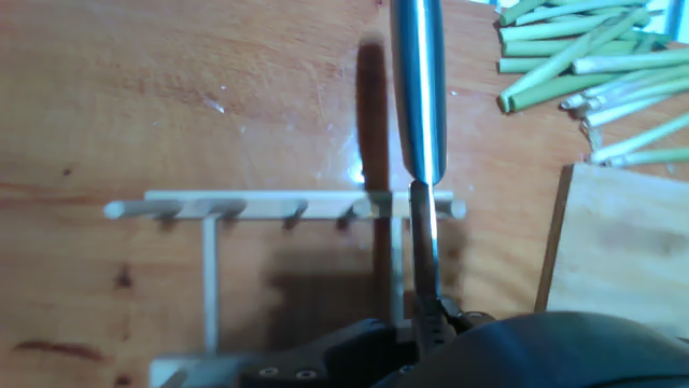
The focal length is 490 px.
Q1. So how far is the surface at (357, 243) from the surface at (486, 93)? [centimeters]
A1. Looks like 16.7 cm.

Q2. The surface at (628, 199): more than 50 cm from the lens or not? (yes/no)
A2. no

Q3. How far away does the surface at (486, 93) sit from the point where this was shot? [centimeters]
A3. Estimated at 41.2 cm.

